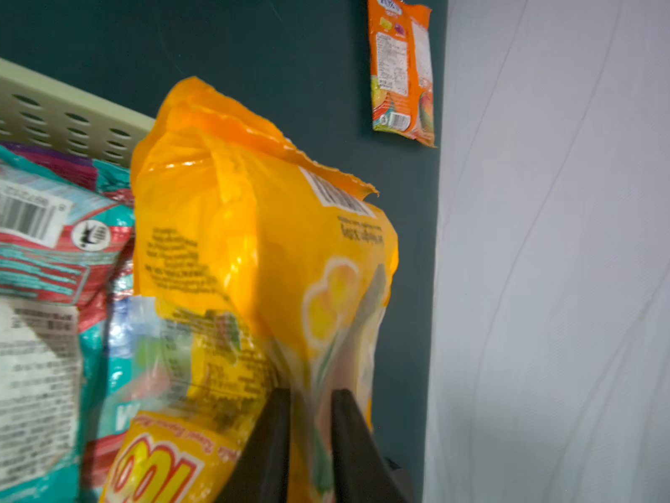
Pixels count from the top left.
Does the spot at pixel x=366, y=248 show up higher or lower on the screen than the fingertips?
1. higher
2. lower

1. higher

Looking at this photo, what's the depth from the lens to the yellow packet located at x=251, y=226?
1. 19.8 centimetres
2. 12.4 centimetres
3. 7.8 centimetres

3. 7.8 centimetres

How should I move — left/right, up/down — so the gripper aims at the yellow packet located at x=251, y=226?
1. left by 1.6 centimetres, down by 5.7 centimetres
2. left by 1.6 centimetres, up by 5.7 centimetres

2. left by 1.6 centimetres, up by 5.7 centimetres

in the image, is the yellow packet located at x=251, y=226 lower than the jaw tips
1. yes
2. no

2. no

